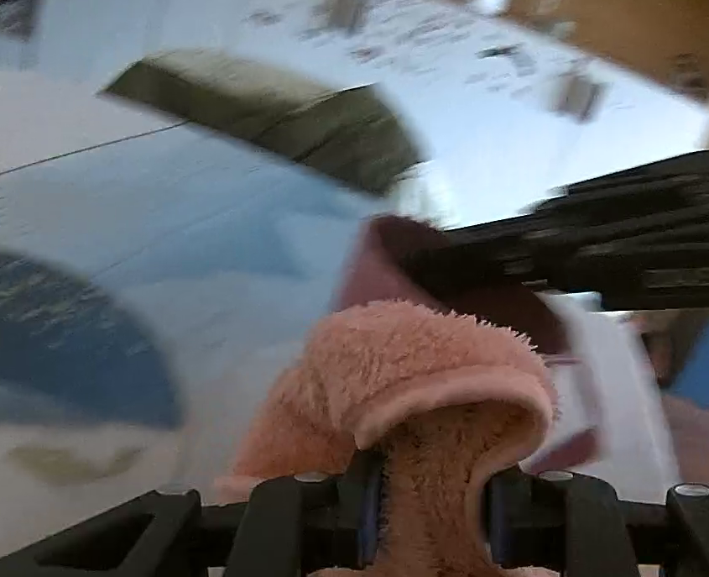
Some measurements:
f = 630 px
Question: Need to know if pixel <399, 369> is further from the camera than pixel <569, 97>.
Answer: No.

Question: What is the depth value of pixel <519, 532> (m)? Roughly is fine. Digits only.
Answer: 0.09

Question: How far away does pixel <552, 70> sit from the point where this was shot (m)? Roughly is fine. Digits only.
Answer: 1.84

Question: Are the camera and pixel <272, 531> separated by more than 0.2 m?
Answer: No.

